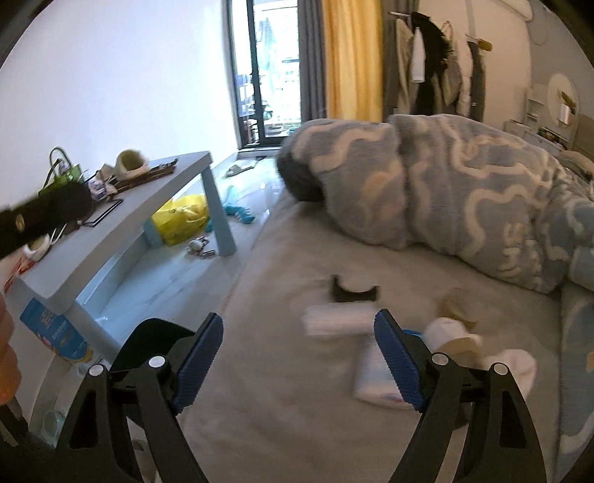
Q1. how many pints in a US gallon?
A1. 8 pints

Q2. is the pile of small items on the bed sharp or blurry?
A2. A bit blurry

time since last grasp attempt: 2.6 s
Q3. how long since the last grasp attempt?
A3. 2.6 s

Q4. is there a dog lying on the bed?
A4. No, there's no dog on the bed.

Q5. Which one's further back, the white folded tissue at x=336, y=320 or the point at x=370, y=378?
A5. white folded tissue

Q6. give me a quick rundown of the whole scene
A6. It's a bedroom with a grey bed that has a patterned quilt bunched up at the back and a few small items on the sheet. A desk with clutter on it stands along the left wall, with a black bin and a yellow bag nearby. Clothes hang on a rail at the back, and black gripper parts show in the foreground.

